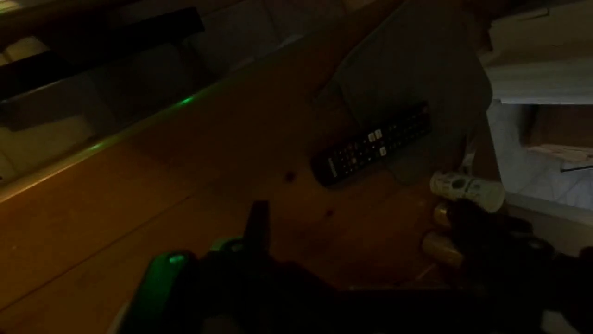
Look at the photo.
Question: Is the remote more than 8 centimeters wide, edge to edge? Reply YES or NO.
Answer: NO

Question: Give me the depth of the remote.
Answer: 40.8 centimeters

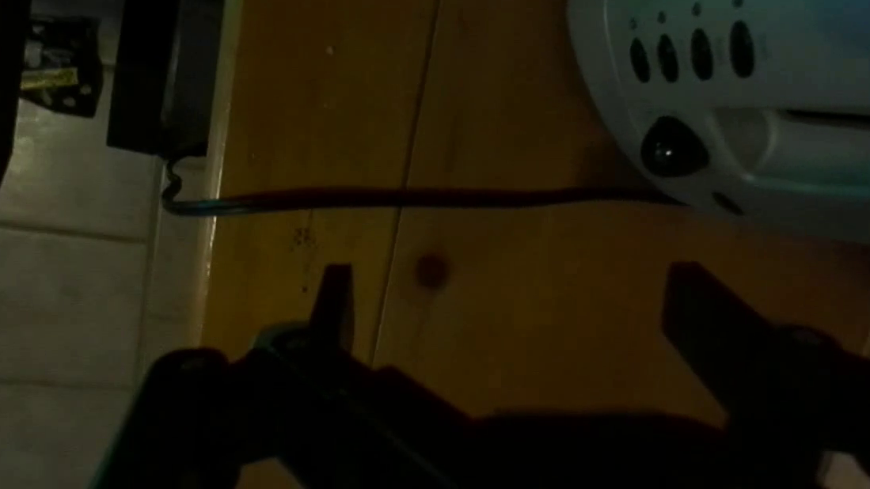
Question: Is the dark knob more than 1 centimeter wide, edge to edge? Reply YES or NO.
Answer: YES

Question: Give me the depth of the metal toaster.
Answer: 16.4 centimeters

